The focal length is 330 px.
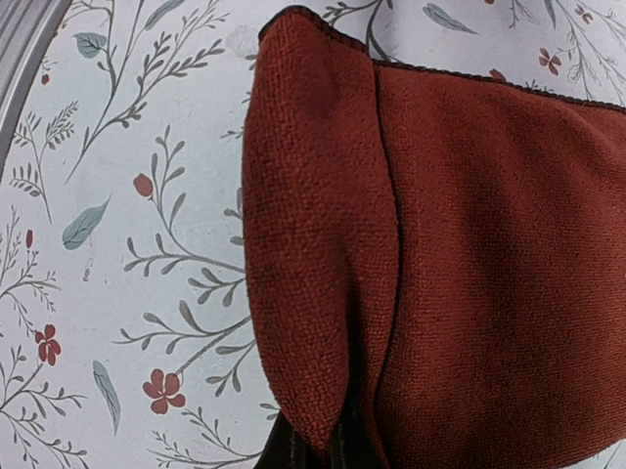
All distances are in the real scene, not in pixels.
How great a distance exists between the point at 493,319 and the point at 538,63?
115 millimetres

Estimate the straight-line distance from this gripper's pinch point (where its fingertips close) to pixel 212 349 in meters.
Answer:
0.04

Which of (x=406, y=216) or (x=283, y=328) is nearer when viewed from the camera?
(x=283, y=328)

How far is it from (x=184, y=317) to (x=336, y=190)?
71mm

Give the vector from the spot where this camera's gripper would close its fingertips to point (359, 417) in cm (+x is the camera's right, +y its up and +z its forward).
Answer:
(1.0, 0.6, -1.9)

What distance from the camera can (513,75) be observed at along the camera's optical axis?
113mm

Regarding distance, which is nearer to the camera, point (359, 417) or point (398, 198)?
point (359, 417)

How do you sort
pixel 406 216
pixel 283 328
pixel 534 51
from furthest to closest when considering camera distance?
1. pixel 534 51
2. pixel 406 216
3. pixel 283 328

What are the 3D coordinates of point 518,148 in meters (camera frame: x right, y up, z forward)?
(0.070, 0.029, 0.098)

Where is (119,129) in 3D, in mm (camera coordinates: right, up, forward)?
(-81, 43, 118)

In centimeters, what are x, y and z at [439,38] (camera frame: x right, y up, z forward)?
(5.2, 8.1, 11.7)

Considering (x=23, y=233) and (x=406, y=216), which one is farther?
(x=23, y=233)

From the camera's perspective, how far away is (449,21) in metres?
0.12

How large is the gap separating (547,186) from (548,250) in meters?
0.02

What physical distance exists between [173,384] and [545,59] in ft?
0.68

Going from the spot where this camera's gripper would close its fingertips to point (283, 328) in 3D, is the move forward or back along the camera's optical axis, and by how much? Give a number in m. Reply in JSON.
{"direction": "back", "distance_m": 0.021}

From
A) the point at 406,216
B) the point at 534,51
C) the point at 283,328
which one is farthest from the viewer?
the point at 534,51

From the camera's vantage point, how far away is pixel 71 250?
0.371 feet

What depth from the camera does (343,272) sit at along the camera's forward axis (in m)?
0.08

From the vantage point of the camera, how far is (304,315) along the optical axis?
72 mm

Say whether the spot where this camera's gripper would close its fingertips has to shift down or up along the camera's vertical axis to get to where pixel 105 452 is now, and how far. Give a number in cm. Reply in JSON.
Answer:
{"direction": "down", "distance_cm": 4.3}

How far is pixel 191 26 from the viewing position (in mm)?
123

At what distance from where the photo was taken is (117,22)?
127 mm

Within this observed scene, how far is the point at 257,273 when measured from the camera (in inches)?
2.95

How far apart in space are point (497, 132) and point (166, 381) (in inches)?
5.76

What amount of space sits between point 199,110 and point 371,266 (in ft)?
0.28

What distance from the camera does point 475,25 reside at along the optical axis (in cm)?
11.7
